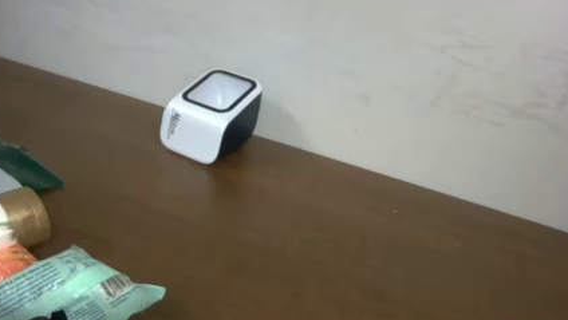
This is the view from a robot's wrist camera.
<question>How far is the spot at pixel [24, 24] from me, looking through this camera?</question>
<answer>The depth is 72.2 cm.</answer>
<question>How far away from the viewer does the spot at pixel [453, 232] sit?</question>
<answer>Approximately 52.1 cm.</answer>
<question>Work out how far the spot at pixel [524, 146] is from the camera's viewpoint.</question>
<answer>56.3 cm, roughly.</answer>
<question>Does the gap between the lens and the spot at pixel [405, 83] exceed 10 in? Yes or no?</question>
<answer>Yes.</answer>
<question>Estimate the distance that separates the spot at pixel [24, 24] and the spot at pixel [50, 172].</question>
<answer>I'd say 40.0 cm.</answer>
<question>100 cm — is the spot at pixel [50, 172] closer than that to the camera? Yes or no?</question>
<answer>Yes.</answer>
